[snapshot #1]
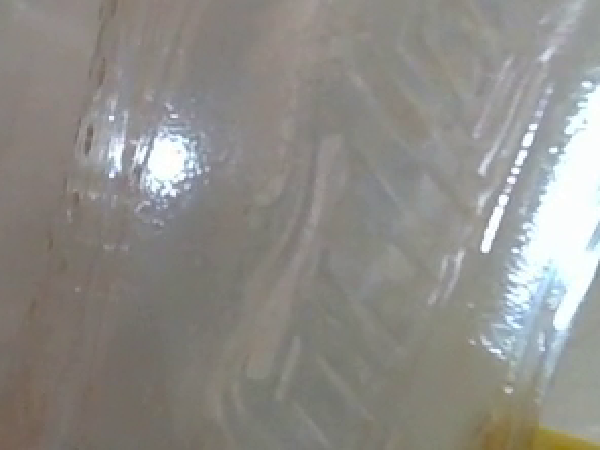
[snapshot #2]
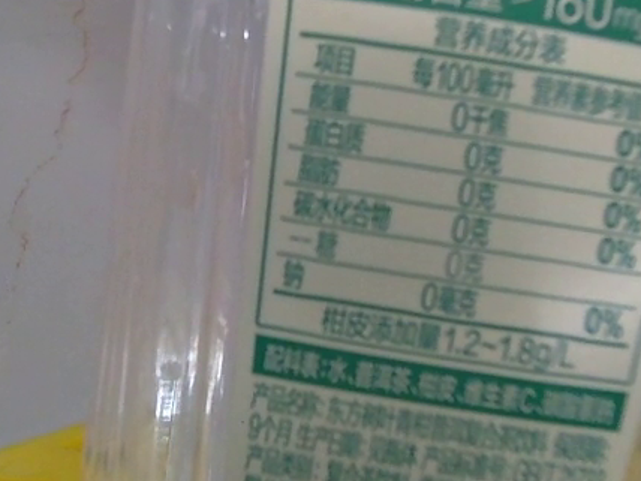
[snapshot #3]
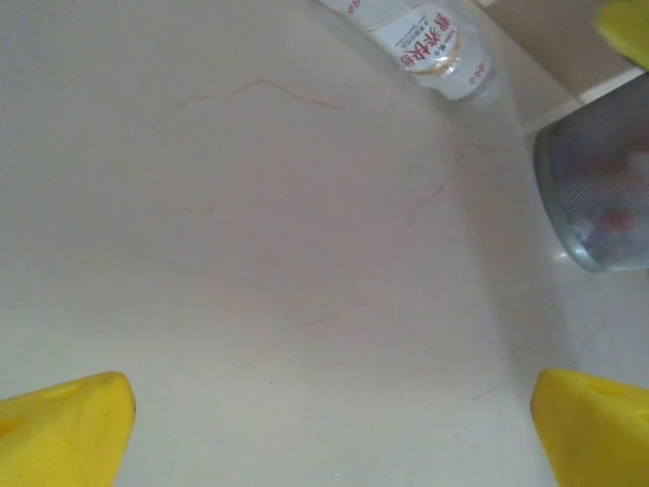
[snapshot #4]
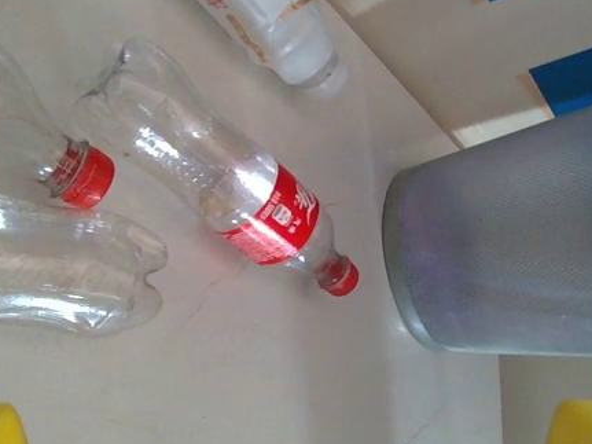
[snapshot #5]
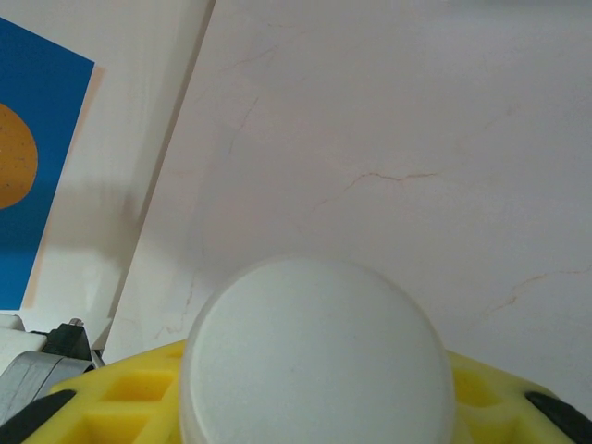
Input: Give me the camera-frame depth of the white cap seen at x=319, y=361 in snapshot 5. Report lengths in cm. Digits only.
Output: 5.6
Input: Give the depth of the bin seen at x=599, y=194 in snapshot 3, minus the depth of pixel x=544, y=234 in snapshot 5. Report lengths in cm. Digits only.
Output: 20.4
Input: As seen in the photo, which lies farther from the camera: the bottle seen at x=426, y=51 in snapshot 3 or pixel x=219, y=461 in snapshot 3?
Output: bottle seen at x=426, y=51 in snapshot 3
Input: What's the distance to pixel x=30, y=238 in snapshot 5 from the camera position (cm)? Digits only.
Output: 56.0
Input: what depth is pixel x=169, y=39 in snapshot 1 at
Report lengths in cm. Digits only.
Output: 10.8
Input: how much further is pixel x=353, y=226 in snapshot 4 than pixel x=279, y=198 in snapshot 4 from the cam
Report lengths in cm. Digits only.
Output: 18.2
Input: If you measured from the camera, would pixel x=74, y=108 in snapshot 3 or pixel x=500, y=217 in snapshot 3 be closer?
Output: pixel x=74, y=108 in snapshot 3
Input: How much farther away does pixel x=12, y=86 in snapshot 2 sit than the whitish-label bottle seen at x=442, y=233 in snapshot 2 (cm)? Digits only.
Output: 19.5
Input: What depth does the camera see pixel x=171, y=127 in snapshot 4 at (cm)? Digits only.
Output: 29.5
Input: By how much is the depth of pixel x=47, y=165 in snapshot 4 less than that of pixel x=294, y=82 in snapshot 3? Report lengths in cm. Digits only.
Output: 4.4
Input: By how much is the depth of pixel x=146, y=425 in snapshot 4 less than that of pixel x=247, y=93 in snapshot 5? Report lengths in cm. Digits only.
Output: 18.9
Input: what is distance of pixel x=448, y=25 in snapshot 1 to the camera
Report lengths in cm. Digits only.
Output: 10.9
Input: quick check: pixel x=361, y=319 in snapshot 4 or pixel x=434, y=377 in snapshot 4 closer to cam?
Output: pixel x=361, y=319 in snapshot 4
